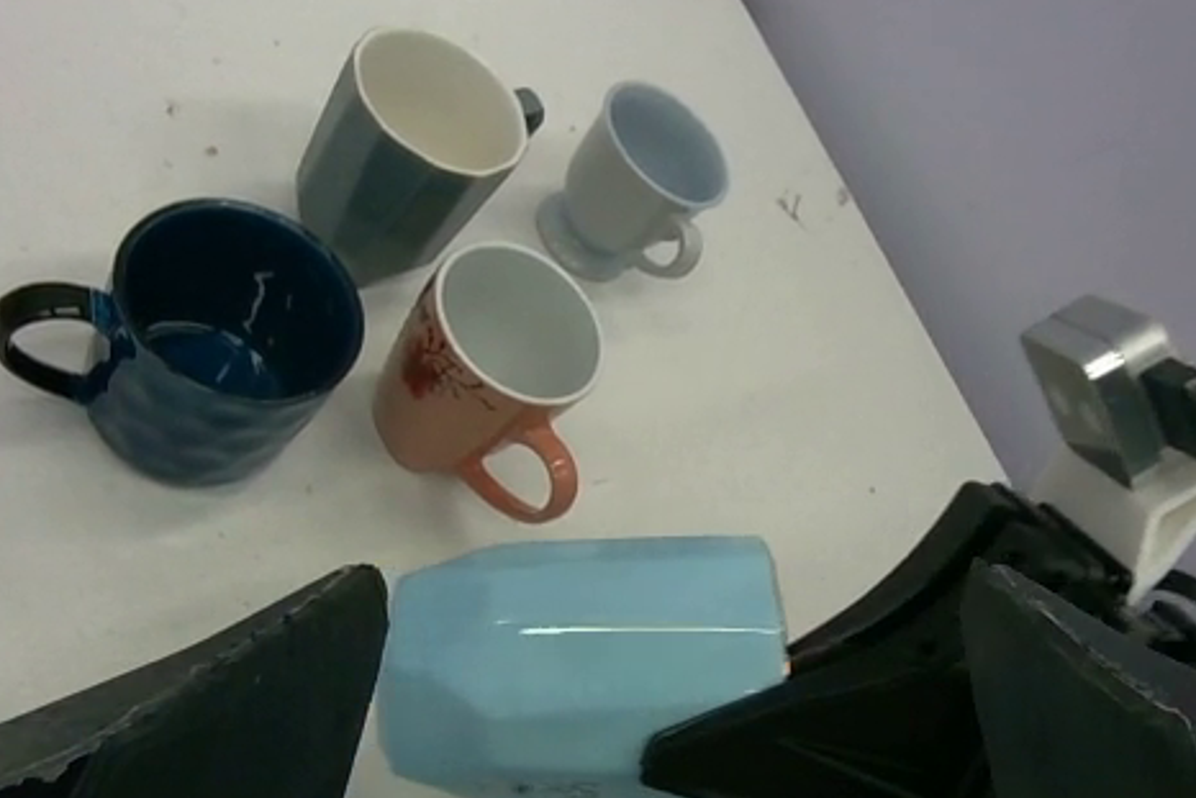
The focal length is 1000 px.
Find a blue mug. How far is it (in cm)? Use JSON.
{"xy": [227, 322], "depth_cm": 43.2}
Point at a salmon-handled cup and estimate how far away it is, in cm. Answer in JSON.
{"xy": [455, 352], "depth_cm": 39.8}
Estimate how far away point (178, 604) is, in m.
0.389
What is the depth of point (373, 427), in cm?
47.7
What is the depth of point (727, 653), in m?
0.274
